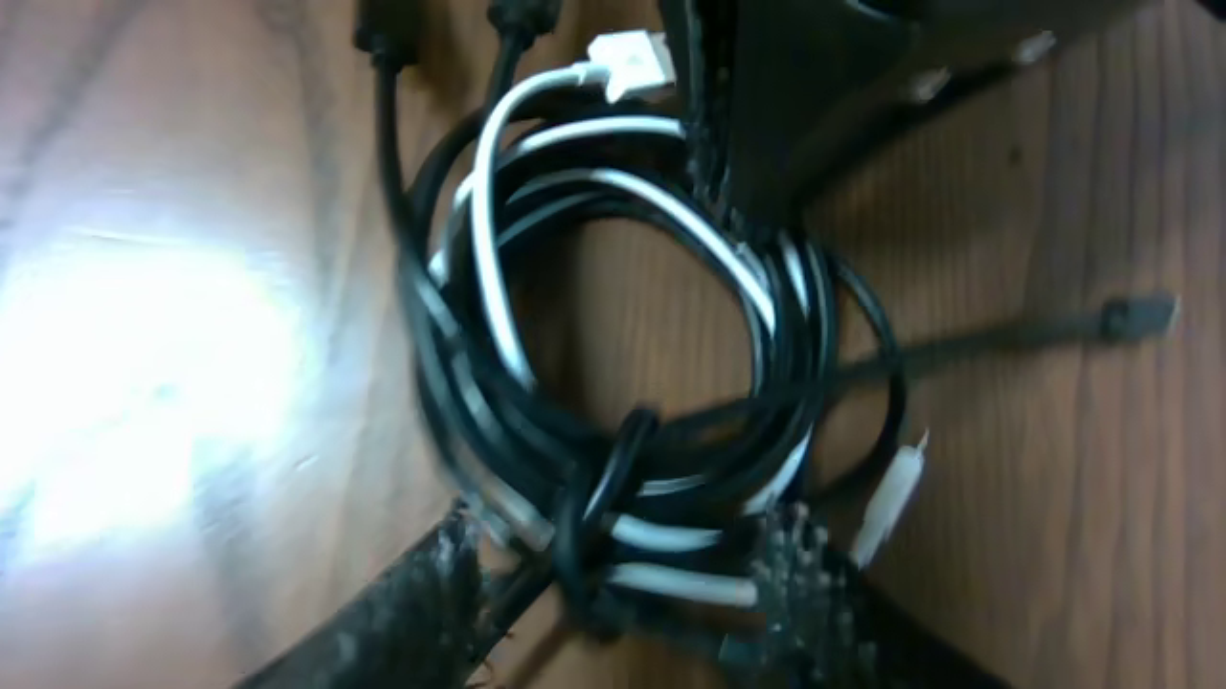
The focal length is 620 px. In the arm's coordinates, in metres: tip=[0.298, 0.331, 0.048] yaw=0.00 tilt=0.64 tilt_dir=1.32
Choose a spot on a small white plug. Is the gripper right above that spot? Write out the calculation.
Small white plug: at (633, 54)
Going straight down, the gripper lands at: (584, 548)
Offset right in the picture: about 0.011 m
Offset up in the picture: about 0.111 m
Picture right, in the arm's axes = (cos(yaw), sin(yaw)) = (cos(0.00), sin(0.00)) = (1.000, 0.000)
Picture up, in the arm's axes = (-sin(yaw), cos(yaw)) = (0.000, 1.000)
Move = offset right * picture right + offset up * picture up = 0.011 * (1.000, 0.000) + 0.111 * (0.000, 1.000) = (0.011, 0.111) m
Target = tip + move = (0.298, 0.331) + (0.011, 0.111) = (0.309, 0.442) m
Length of the move = sqrt(0.011^2 + 0.111^2) = 0.112 m
Lined up (within 0.02 m)? 0.112 >= 0.02, so no
